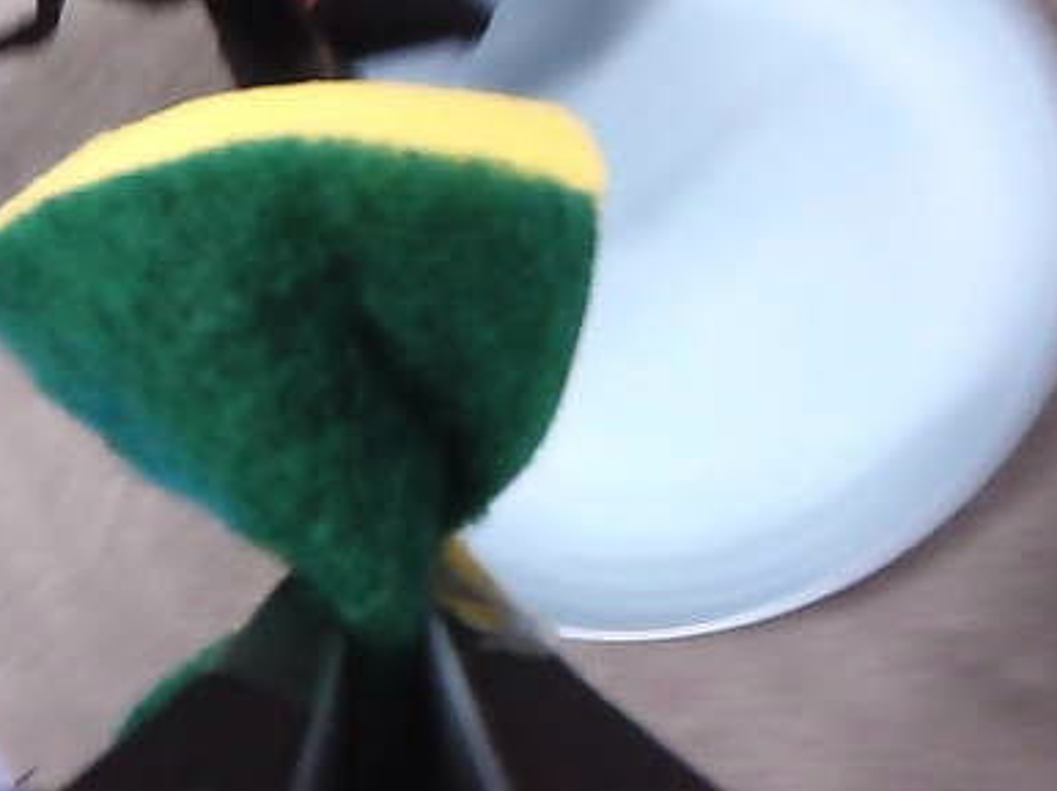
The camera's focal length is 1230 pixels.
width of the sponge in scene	4cm
